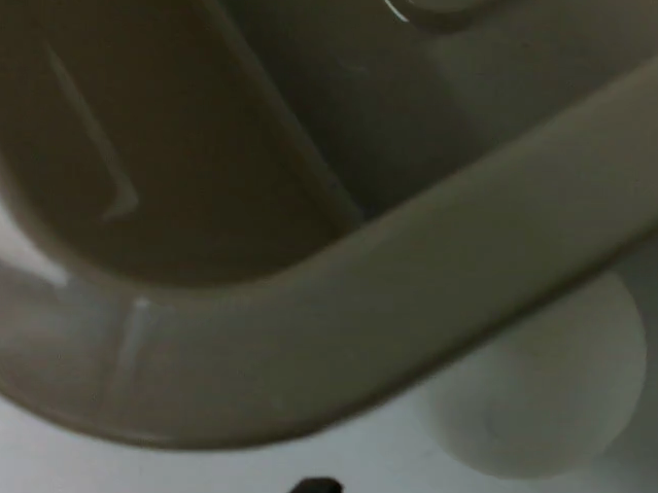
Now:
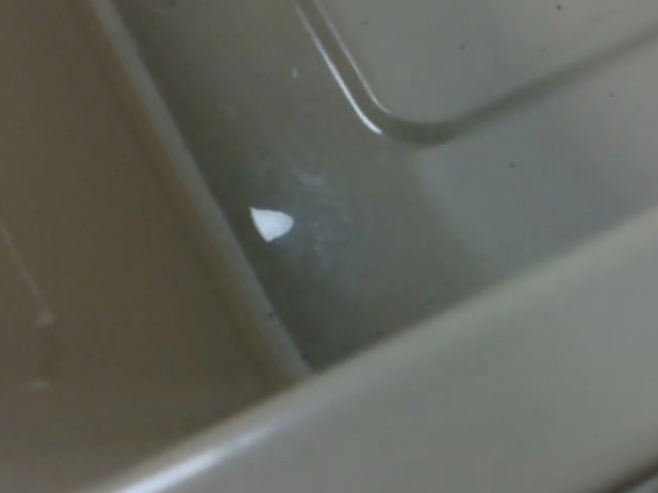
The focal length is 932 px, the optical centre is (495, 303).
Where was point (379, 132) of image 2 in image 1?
[407, 21]
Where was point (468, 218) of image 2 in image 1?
[491, 94]
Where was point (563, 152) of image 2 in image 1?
[571, 31]
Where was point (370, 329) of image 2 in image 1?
[415, 194]
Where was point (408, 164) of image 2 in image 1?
[437, 49]
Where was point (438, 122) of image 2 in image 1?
[460, 11]
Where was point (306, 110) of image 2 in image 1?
[345, 7]
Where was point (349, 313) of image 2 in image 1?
[397, 181]
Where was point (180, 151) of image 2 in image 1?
[241, 50]
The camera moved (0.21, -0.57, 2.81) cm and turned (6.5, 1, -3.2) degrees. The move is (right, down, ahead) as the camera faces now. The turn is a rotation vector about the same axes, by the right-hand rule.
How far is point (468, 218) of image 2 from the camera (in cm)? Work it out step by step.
Same point in image 1: (491, 94)
Lens distortion: small
Corrected for the turn = (491, 94) rotated by (-6.5, -1, 3.2) degrees = (483, 202)
Shift in y = 202 - 218 = -16 px
Pixels from centre = 202 - 303 = -101 px
Depth = (focal length · move down - pixels from centre · move ahead) / shift = (932 · (-0.57) - (-101) · 2.81) / (-16) = (-531.24 - (-283.81)) / (-16) = -247.43 / (-16) = 15.5 cm
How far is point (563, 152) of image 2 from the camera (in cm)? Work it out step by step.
Same point in image 1: (571, 31)
Lens distortion: small
Corrected for the turn = (571, 31) rotated by (-6.5, -1, 3.2) degrees = (565, 147)
Shift in y = 147 - 152 = -5 px, too small to triangulate
Estimated depth ≈ 15.2 cm
